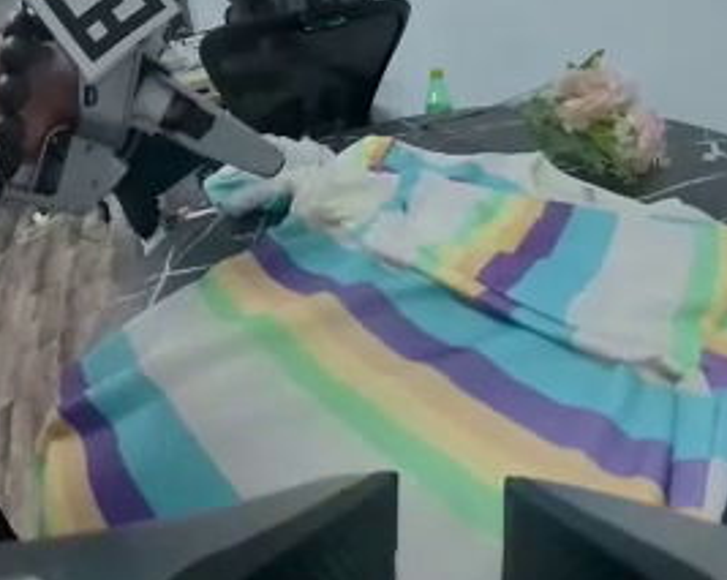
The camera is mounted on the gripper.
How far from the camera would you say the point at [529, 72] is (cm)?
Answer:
About 93.3 cm
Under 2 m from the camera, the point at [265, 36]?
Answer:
Yep
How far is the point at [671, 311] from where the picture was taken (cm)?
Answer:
About 18.0 cm
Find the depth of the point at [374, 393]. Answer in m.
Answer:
About 0.210 m
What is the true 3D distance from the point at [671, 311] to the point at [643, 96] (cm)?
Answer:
About 80.2 cm
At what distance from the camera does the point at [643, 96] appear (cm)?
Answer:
About 69.8 cm
